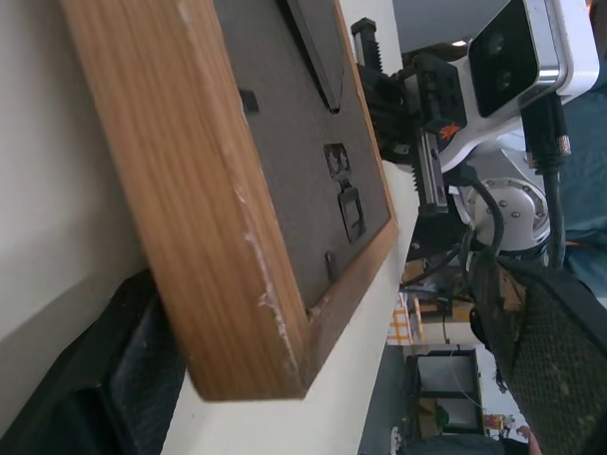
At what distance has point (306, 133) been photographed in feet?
0.357

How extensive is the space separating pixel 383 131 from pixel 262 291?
0.174 metres

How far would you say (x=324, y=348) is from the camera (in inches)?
3.15

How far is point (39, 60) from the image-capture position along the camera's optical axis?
2.80 inches

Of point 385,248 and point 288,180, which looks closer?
point 288,180

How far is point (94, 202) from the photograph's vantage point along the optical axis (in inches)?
3.07

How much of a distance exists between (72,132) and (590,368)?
9.9 cm

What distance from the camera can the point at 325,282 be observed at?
0.320 feet

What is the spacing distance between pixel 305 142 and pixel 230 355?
61mm

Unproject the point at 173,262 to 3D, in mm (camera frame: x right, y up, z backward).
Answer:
(-22, -6, -66)

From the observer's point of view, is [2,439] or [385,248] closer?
[2,439]

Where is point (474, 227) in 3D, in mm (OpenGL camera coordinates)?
(137, 0, -314)

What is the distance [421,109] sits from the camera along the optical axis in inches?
8.00

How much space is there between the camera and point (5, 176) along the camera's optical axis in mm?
65

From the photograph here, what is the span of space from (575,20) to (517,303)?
0.149 metres

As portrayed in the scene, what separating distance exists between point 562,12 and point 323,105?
4.60 inches

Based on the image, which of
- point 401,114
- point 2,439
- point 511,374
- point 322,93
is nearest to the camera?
point 2,439

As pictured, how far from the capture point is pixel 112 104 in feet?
0.208

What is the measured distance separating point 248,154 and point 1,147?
0.041 m

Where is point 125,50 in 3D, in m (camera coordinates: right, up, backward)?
(-0.028, 0.028, -0.062)

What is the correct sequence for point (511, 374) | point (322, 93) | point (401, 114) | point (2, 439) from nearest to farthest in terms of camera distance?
point (2, 439)
point (511, 374)
point (322, 93)
point (401, 114)

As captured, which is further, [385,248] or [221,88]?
[385,248]

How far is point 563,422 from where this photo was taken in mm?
67
